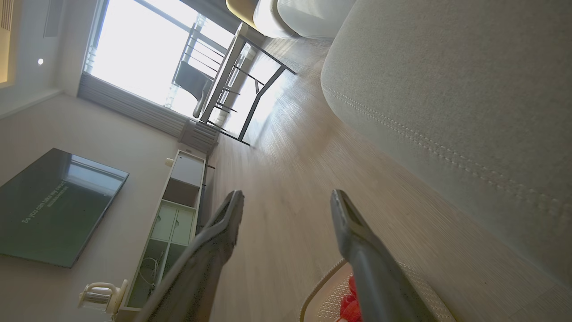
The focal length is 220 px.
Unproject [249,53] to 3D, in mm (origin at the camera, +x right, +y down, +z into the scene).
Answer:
(-513, -1535, 3182)

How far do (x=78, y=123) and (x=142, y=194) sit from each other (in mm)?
1492

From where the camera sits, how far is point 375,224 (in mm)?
604

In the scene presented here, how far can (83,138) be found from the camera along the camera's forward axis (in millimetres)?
2696

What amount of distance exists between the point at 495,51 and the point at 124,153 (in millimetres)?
3496

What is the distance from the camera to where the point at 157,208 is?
1.841 m

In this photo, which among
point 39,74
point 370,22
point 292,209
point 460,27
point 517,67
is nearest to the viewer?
point 517,67

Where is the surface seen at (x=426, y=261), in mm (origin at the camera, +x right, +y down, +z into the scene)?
(303, 217, 465)

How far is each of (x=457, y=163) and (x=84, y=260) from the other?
2448 millimetres

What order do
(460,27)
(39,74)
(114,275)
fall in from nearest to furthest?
(460,27), (114,275), (39,74)

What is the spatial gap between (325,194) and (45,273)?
2.083m

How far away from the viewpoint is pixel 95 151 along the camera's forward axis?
8.643 feet

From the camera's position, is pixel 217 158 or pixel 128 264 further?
pixel 217 158

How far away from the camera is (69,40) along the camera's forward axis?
2869 millimetres

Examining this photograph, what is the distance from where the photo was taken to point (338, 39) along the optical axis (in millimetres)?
429

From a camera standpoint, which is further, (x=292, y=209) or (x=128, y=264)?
(x=128, y=264)

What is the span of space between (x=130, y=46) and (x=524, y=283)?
430.2 centimetres

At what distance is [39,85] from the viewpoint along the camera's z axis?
2837 mm

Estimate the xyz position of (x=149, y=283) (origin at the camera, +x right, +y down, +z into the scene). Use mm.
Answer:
(-974, 883, 1553)

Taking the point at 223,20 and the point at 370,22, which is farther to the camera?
the point at 223,20

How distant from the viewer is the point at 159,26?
3.126m

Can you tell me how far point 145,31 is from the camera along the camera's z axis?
312.3cm

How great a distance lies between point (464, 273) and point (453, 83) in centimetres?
39.8
